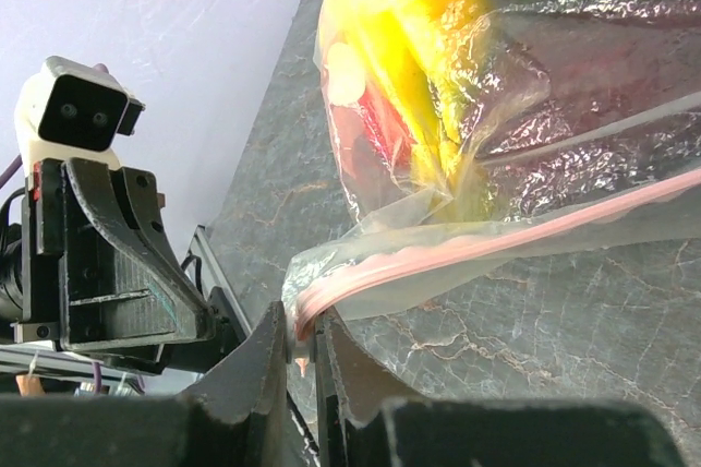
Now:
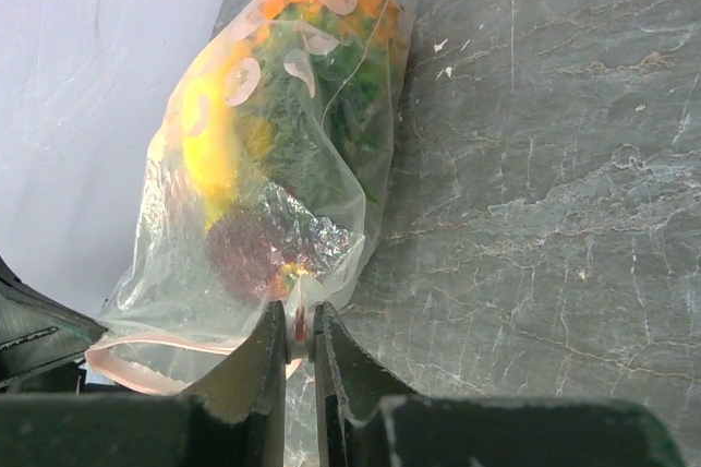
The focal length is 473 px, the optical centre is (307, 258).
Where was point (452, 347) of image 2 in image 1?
[629, 343]
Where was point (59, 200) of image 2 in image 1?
[158, 120]
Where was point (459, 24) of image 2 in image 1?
out of view
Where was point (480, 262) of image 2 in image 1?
[690, 234]
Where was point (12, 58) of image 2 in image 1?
out of view
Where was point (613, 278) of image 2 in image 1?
out of view
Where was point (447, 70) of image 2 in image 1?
out of view
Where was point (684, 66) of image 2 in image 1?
out of view
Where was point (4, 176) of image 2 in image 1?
hidden
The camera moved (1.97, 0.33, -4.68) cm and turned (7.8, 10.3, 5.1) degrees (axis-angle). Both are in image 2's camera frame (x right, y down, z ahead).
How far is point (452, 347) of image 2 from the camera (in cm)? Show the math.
Same point in image 1: (629, 343)
Lens distortion: small
Corrected for the turn = (629, 343) rotated by (-7.8, -10.3, -5.1) degrees = (532, 376)
Parallax in x = 532 − 452 = 80 px
Pixels from centre = 532 − 307 = 225 px
Depth = (focal length × move right − pixels from centre × move ahead) ÷ parallax = (473 × 1.97 − 225 × (-4.68)) ÷ 80 = (931.81 − (-1053)) ÷ 80 = 1984.81 ÷ 80 = 24.8 cm
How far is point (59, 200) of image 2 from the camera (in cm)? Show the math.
Same point in image 1: (158, 120)
Lens distortion: small
Corrected for the turn = (158, 120) rotated by (-7.8, -10.3, -5.1) degrees = (54, 198)
Parallax in x = 54 − 59 = -5 px, too small to triangulate
Depth by eye ≈ 71.6 cm
